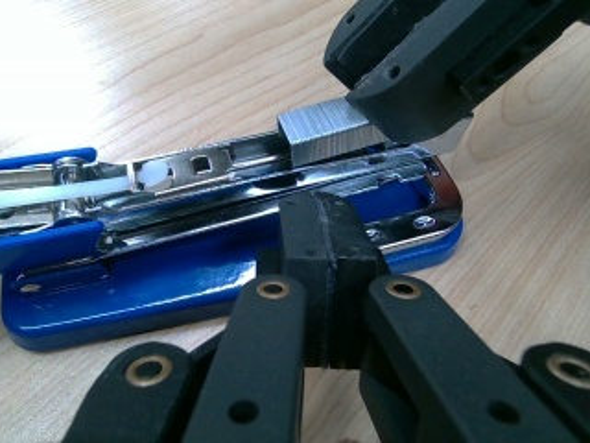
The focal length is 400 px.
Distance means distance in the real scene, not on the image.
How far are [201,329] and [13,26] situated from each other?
0.561 feet

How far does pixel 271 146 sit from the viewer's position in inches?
4.19

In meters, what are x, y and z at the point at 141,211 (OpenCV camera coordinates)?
(-0.037, -0.002, 0.095)

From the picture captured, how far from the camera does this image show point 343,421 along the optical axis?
0.327ft

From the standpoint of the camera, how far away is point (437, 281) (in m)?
0.126

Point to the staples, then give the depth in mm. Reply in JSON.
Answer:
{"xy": [329, 130], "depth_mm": 98}

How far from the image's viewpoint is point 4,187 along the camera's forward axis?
8.9cm

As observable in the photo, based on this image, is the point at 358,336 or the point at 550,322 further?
the point at 550,322

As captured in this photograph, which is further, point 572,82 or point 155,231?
point 572,82

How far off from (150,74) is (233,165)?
0.092 meters

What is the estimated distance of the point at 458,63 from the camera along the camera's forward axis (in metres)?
0.082

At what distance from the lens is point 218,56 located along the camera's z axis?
0.177m

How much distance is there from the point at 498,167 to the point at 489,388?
0.412 feet

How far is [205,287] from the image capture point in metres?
0.105

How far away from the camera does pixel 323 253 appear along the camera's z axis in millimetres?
76

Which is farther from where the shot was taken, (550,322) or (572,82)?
(572,82)

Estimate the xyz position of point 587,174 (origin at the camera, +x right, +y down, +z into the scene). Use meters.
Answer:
(0.112, -0.018, 0.160)

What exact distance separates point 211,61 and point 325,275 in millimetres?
136
